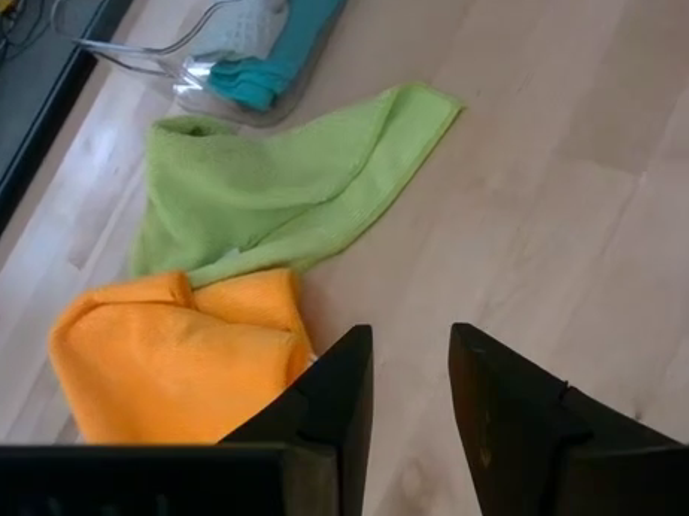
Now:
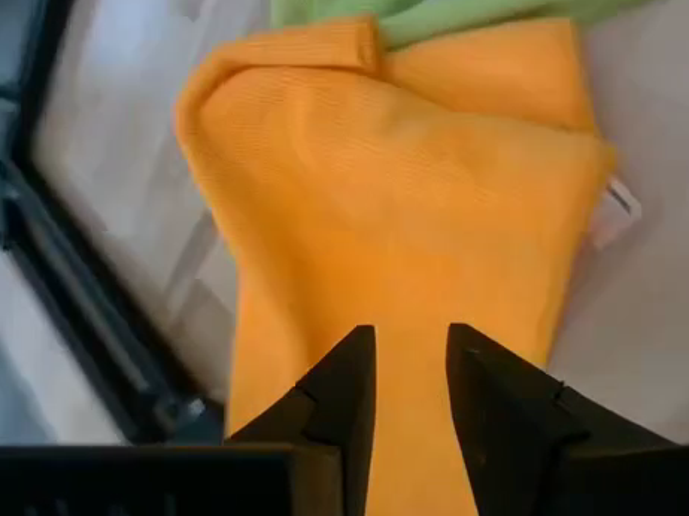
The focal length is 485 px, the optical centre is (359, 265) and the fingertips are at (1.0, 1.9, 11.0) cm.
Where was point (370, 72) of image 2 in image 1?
[180, 303]
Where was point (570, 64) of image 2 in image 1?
[288, 294]
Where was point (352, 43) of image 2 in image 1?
[167, 288]
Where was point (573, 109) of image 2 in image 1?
[290, 318]
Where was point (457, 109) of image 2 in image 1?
[230, 322]
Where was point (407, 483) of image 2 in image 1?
out of view
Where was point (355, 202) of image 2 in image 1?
[167, 384]
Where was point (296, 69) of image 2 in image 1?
[133, 304]
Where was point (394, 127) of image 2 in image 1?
[189, 335]
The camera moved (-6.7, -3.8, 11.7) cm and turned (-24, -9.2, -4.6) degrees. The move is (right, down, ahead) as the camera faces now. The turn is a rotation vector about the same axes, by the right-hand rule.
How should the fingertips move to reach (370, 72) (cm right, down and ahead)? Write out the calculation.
Match in image 1: (180, 303)
Lens distortion: small
With the camera's turn undone = (180, 303) rotated by (24, 9.2, 4.6) degrees = (263, 84)
Shift in x = 263 - 370 = -107 px
Pixels from centre = 263 - 359 = -96 px
Depth = (focal length * move right - pixels from centre * move ahead) / shift = (485 * (-6.7) - (-96) * 11.7) / (-107) = (-3249.5 - (-1123.2)) / (-107) = -2126.3 / (-107) = 19.9 cm
Right of the camera = (x - centre x) * depth / focal length = (370 - 359) * 19.9 / 485 = 0.5 cm
Down from the camera = (y - centre y) * depth / focal length = (72 - 265) * 19.9 / 485 = -7.9 cm
From the fingertips = (right, down, depth) - fingertips = (0.5, -7.9, 19.9) - (1.0, 1.9, 11.0) = (-0.5, -9.8, 8.9) cm
If I closed now, would that point be between the fingertips? no
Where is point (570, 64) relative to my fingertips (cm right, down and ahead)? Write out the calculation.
Match in image 1: (288, 294)
Lens distortion: small
With the camera's turn undone = (288, 294) rotated by (24, 9.2, 4.6) degrees = (372, 80)
Shift in x = 372 - 570 = -198 px
Pixels from centre = 372 - 359 = 13 px
Depth = (focal length * move right - pixels from centre * move ahead) / shift = (485 * (-6.7) - 13 * 11.7) / (-198) = (-3249.5 - 152.1) / (-198) = -3401.6 / (-198) = 17.2 cm
Right of the camera = (x - centre x) * depth / focal length = (570 - 359) * 17.2 / 485 = 7.5 cm
Down from the camera = (y - centre y) * depth / focal length = (64 - 265) * 17.2 / 485 = -7.1 cm
From the fingertips = (right, down, depth) - fingertips = (7.5, -7.1, 17.2) - (1.0, 1.9, 11.0) = (6.5, -9.0, 6.2) cm
If I closed now, would that point be between the fingertips? no
